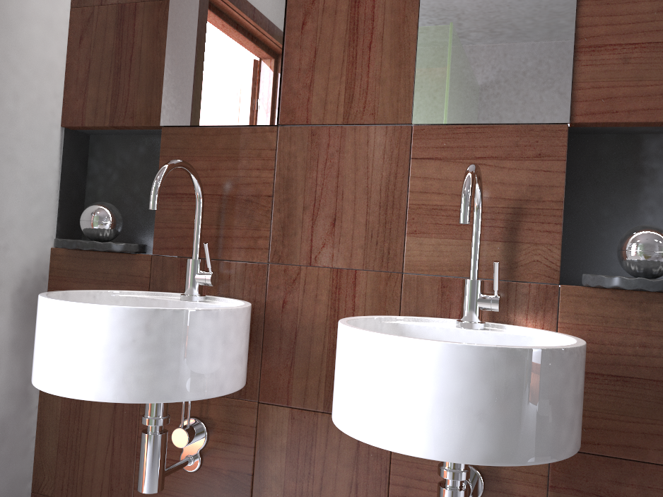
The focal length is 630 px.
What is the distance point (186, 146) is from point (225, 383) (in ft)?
2.03

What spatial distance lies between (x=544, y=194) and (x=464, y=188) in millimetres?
253

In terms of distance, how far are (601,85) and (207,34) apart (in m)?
0.90

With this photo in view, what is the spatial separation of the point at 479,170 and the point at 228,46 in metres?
0.70

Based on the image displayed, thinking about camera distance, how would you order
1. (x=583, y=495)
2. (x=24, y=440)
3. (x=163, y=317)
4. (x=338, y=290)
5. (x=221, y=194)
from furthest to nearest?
(x=24, y=440)
(x=221, y=194)
(x=338, y=290)
(x=583, y=495)
(x=163, y=317)

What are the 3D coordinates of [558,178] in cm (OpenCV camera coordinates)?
(45, -14, 123)

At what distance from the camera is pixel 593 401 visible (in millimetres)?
1192

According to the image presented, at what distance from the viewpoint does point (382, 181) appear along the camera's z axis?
135 centimetres

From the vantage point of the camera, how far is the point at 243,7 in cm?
148

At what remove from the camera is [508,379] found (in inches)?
34.5

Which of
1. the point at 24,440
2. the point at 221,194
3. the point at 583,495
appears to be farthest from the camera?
the point at 24,440

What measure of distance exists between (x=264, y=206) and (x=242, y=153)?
0.45 feet

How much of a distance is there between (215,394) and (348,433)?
31 centimetres

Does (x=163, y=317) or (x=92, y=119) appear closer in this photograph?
(x=163, y=317)

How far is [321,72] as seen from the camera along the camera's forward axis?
141cm

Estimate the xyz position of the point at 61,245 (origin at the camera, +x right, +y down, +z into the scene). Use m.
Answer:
(-0.65, -0.01, 1.51)

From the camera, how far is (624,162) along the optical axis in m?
1.29

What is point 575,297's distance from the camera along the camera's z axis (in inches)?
47.7

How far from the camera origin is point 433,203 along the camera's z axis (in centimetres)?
131

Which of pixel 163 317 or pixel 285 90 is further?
pixel 285 90

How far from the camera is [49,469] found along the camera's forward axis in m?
1.63

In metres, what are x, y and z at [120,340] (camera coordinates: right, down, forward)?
(-0.36, 0.16, 1.09)

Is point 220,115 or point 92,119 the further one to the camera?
point 92,119
